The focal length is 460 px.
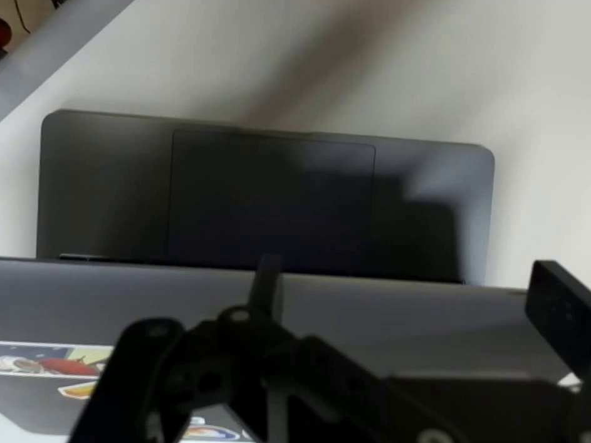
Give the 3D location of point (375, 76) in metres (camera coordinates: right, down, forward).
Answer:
(0.055, -0.100, 0.312)

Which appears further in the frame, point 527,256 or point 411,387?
point 527,256

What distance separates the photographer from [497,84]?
313 millimetres

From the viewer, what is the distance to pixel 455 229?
0.31m

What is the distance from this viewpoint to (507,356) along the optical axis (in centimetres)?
17.3

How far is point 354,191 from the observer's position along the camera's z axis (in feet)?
1.02

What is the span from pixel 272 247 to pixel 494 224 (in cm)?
15.7

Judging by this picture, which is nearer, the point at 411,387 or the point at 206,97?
the point at 411,387

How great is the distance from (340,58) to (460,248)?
155 mm

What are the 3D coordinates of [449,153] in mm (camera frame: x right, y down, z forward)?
(106, -47, 311)

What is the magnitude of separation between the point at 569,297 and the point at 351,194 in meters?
0.19

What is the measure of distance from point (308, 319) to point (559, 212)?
0.24 meters

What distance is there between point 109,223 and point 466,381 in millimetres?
269

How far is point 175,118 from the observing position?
0.31 metres

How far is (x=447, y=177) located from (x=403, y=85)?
0.230 feet

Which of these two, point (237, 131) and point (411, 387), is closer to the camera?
point (411, 387)

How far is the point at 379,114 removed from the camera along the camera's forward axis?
1.029 ft

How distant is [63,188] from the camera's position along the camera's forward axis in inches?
12.17

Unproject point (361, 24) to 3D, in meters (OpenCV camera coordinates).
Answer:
(0.045, -0.134, 0.311)

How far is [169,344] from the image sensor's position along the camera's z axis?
0.341 feet

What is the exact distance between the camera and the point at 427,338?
0.553 ft
